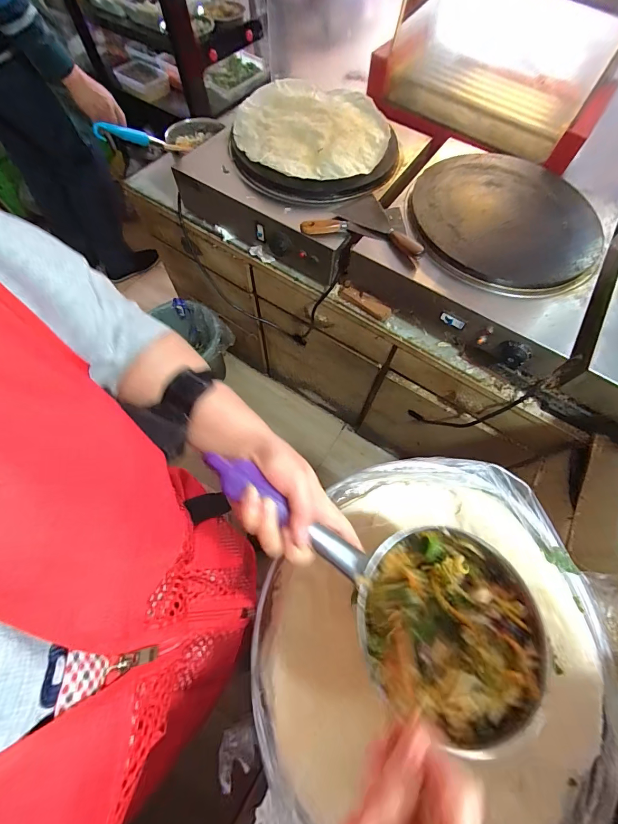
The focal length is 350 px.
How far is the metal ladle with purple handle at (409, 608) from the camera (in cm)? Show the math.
Edge pixels: (242, 460), (478, 760)
Real span ~ 35.9 cm
Span in the image = sqrt((478 - 242)**2 + (760 - 460)**2) = 382 px
Distance from the camera = focal length * real span / span in the image = 350 * 35.9 / 382 = 32.9 cm
